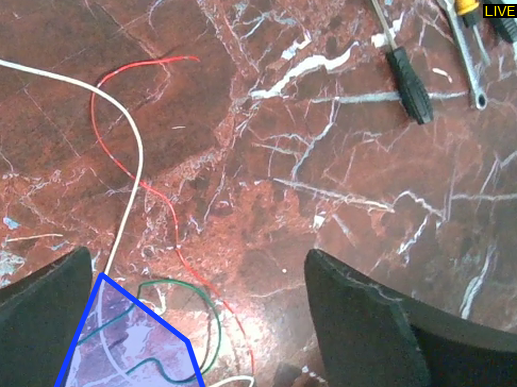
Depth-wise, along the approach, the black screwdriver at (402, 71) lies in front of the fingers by 24.5 cm.
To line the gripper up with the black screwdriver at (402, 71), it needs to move 18.8 cm right.
